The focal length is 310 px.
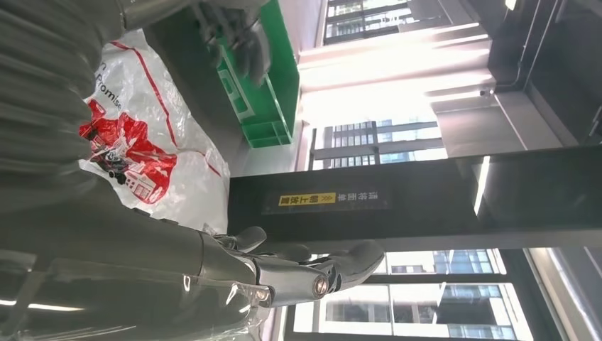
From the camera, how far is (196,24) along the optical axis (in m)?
0.546
